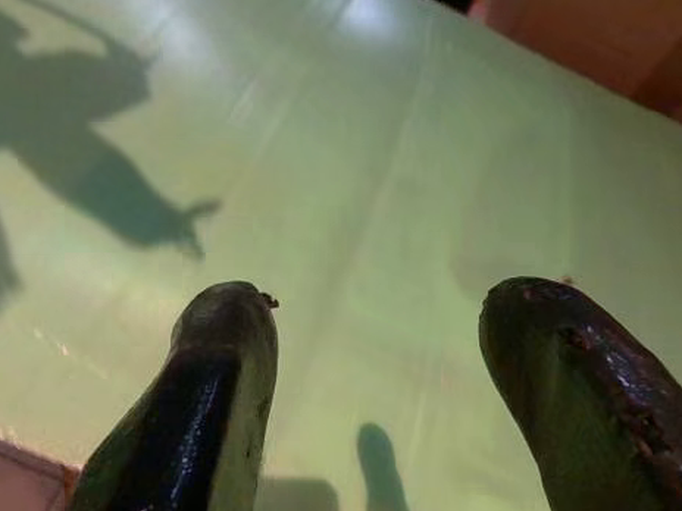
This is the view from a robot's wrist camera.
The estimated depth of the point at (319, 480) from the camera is 22.1 cm.
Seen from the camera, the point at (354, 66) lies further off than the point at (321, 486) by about 18.9 cm.
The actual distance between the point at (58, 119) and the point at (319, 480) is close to 21.2 cm.
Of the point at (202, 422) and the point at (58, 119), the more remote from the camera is the point at (58, 119).
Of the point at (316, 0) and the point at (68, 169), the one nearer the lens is the point at (68, 169).
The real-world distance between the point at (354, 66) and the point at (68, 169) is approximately 21.4 cm.
